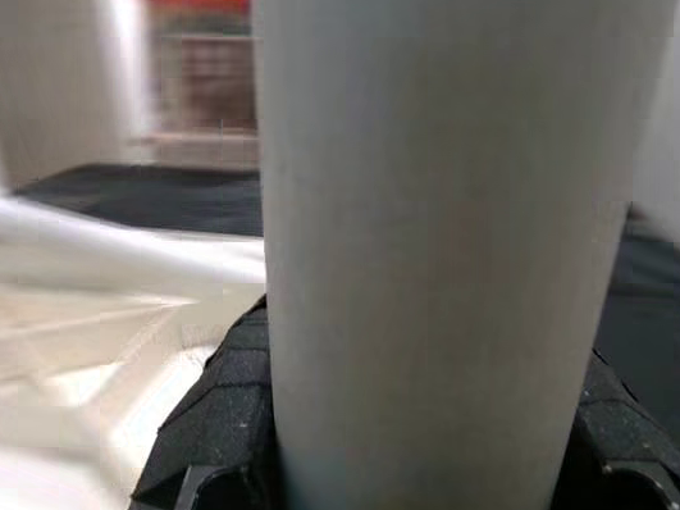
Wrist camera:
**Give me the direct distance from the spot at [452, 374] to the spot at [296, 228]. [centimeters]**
2.1 cm.

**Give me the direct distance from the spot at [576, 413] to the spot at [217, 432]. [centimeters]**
4.3 cm.

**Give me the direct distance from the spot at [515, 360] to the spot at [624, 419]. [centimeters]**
2.1 cm.

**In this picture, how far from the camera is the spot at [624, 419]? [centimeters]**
6.1 cm.

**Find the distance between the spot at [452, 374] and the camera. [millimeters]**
50 mm.

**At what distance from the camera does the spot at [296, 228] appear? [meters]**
0.052 m.

